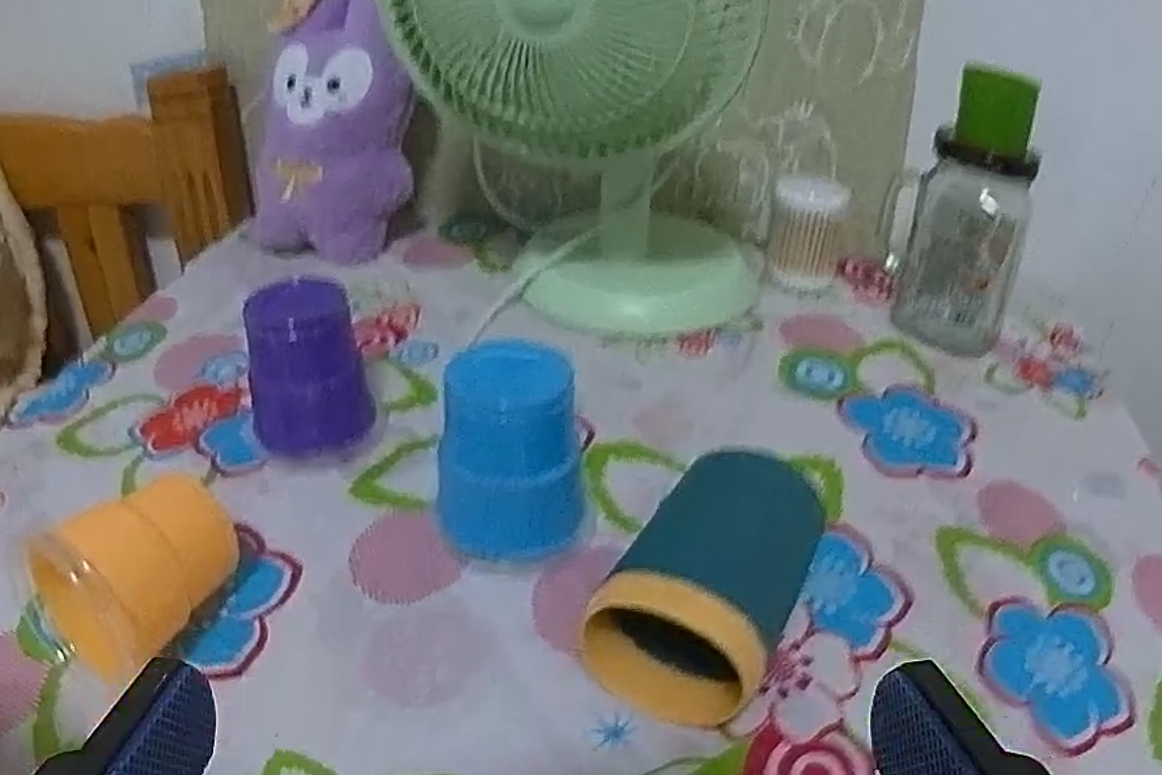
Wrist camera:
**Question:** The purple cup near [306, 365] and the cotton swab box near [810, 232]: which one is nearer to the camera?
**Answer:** Pretty sure it's the purple cup.

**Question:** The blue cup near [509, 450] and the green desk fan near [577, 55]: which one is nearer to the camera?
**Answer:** Pretty sure it's the blue cup.

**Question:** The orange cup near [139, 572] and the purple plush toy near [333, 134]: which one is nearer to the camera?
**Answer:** Pretty sure it's the orange cup.

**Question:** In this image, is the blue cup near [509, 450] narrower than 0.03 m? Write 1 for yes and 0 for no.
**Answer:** 0

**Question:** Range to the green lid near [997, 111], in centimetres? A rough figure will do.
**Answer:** Around 41 cm.

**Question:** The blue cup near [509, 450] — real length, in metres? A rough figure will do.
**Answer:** Approximately 0.09 m.

